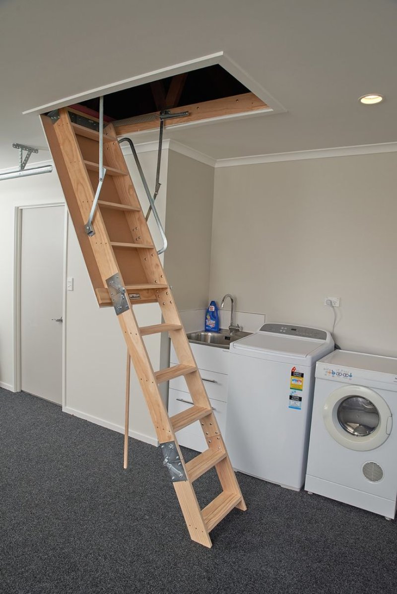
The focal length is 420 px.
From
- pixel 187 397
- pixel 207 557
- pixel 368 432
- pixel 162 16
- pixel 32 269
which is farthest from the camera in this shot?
pixel 32 269

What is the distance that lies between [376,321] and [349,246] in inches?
24.1

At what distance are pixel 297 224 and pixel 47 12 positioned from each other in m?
2.40

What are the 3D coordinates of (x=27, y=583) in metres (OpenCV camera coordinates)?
(-0.81, 1.35, 1.97)

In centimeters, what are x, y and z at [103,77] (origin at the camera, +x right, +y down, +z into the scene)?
(-49, -113, 215)

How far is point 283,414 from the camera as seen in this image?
2855mm

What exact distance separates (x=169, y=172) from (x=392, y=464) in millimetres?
2569

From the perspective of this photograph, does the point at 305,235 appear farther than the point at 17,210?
No

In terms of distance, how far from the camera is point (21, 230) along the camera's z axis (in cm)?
453

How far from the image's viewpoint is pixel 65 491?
2.75 m

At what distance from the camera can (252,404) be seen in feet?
9.74

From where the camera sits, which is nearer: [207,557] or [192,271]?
[207,557]

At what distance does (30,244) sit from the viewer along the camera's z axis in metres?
4.46

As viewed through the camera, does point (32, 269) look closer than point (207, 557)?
No

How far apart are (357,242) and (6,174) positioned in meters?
3.23

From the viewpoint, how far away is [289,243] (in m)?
3.53

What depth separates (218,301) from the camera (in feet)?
12.8

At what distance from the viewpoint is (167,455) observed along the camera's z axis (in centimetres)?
231

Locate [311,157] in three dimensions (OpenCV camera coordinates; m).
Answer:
(0.91, -1.13, 3.37)

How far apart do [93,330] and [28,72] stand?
2211 mm

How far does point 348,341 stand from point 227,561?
6.00 feet

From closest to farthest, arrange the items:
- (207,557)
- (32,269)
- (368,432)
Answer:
1. (207,557)
2. (368,432)
3. (32,269)

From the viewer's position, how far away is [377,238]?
10.4ft
